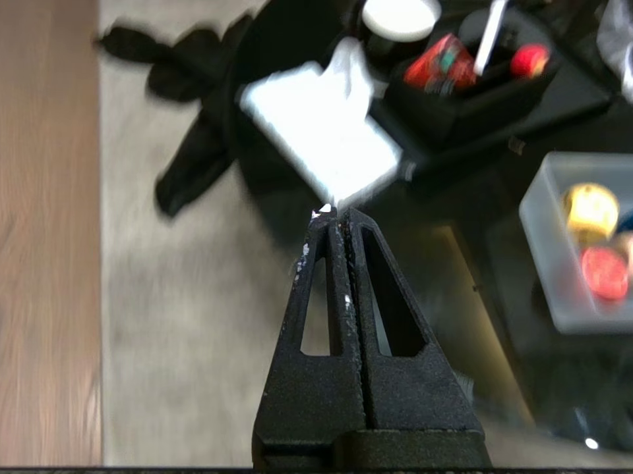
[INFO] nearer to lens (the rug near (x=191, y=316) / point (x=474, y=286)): Point (x=474, y=286)
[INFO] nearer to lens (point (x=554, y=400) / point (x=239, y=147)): Point (x=554, y=400)
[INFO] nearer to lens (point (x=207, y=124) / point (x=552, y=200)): Point (x=552, y=200)
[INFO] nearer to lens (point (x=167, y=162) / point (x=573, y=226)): Point (x=573, y=226)
